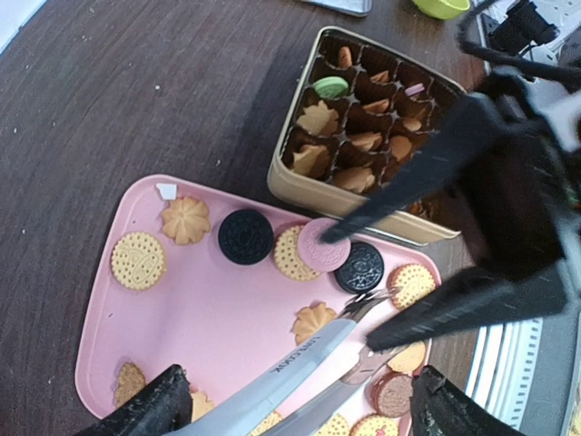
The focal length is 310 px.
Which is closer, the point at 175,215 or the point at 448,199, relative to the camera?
the point at 448,199

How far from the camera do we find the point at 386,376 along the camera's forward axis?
0.813ft

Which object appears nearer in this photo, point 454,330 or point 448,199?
point 454,330

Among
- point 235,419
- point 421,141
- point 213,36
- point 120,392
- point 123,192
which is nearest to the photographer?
point 235,419

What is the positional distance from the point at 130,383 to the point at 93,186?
0.583 ft

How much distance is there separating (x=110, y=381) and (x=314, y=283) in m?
0.20

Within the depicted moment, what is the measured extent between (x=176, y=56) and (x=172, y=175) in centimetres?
14.7

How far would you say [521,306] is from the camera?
3.34 inches

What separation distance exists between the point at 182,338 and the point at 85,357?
9.1cm

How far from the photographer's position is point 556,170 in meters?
0.08

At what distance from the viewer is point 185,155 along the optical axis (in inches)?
10.42

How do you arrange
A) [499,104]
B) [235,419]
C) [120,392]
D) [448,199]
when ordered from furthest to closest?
[120,392] → [448,199] → [499,104] → [235,419]

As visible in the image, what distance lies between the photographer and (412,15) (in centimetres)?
38.9

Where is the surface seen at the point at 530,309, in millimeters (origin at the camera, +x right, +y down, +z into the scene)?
(81, 29, 84)

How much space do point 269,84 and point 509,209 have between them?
0.883 feet

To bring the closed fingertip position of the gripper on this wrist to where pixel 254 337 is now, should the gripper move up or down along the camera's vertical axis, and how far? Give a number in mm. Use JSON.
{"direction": "down", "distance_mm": 38}

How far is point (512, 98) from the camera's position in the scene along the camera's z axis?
93 mm

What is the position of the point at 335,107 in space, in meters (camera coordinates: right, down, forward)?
(0.033, -0.108, 0.261)

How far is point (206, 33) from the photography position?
0.30 meters

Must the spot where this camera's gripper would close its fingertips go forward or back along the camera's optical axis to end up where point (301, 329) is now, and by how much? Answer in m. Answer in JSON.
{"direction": "forward", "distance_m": 0.155}

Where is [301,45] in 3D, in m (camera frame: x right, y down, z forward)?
(0.004, -0.217, 0.322)

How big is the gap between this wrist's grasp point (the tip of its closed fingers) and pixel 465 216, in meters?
0.11

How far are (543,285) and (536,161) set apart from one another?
4.4 cm

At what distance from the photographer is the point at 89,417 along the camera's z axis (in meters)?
0.19

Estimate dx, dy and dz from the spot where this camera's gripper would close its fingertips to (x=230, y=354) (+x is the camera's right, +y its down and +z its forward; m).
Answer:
(-0.057, 0.051, 0.140)

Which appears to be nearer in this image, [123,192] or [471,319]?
[471,319]

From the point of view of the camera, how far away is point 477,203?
0.13 m
